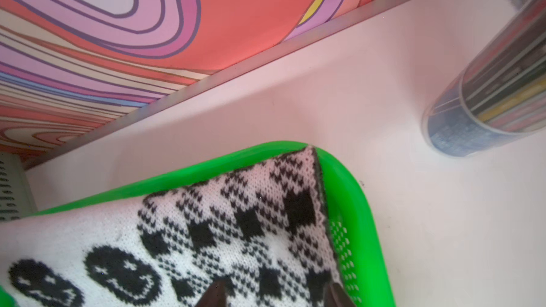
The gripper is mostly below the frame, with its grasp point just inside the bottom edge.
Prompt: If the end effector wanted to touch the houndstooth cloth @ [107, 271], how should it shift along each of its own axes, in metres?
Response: Left: 0.141 metres, down: 0.048 metres, forward: 0.053 metres.

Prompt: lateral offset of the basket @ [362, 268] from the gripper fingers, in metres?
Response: Right: 0.051 metres.

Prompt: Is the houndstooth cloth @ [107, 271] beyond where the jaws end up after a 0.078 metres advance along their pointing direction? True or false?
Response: False.

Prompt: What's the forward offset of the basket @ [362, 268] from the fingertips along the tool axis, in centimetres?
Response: Roughly 2.9 centimetres.

